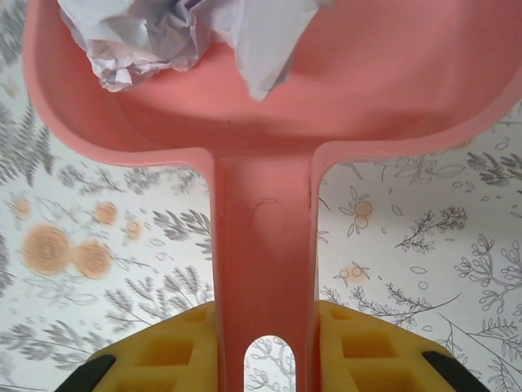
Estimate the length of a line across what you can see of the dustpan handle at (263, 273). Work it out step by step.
Actual span ≈ 2.3 cm
Opposite edges: (213, 274), (316, 273)
Apparent span = √((316 - 213)² + (274 - 273)²) = 103 px
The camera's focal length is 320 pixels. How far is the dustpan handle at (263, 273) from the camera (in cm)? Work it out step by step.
Depth = focal length · actual span / apparent span = 320 · 2.3 / 103 = 7.1 cm
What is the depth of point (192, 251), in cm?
24.5
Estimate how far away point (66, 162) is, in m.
0.26
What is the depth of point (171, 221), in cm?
24.8
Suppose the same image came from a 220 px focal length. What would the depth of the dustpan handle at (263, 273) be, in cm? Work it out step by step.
Depth = focal length · actual span / apparent span = 220 · 2.3 / 103 = 4.9 cm
